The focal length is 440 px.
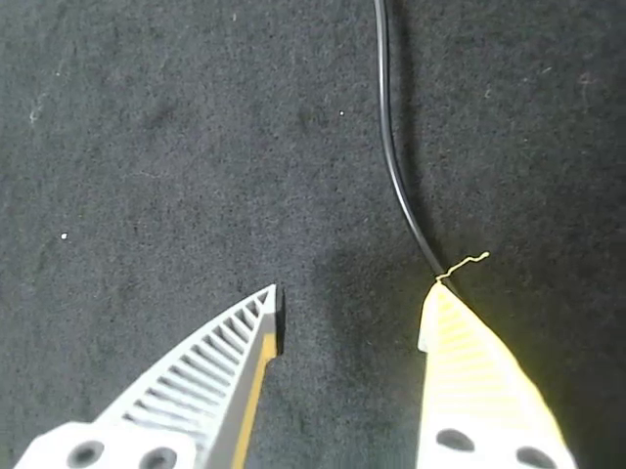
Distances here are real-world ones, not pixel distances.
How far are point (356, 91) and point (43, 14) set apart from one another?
0.14m

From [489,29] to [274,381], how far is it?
128mm

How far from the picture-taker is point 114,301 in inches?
6.63

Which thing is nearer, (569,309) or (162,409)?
(162,409)

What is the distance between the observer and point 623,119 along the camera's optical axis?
0.396 ft

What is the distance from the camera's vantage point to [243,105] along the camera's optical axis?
155mm

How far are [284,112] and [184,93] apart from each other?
40 millimetres

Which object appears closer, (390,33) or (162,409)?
(162,409)

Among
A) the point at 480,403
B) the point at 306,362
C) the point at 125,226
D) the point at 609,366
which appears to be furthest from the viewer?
the point at 125,226

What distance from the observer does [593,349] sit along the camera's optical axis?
0.12m

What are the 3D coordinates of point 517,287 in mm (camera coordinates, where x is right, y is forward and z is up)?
(61, 128, -17)

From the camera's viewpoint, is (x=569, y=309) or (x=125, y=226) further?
(x=125, y=226)

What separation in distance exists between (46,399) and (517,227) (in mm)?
184

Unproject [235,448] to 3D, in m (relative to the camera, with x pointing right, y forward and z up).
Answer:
(-0.013, 0.085, -0.042)

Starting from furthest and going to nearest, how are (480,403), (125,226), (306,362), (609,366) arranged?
1. (125,226)
2. (306,362)
3. (609,366)
4. (480,403)

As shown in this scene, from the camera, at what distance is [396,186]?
13.7 centimetres

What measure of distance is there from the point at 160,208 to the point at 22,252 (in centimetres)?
6.7

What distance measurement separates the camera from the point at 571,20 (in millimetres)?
125

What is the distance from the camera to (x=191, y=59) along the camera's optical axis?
0.530 ft

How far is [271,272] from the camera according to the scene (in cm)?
15.0

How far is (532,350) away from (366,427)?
0.05 meters

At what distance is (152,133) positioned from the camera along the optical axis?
0.17m

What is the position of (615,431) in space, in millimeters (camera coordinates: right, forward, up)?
(84, 119, -55)
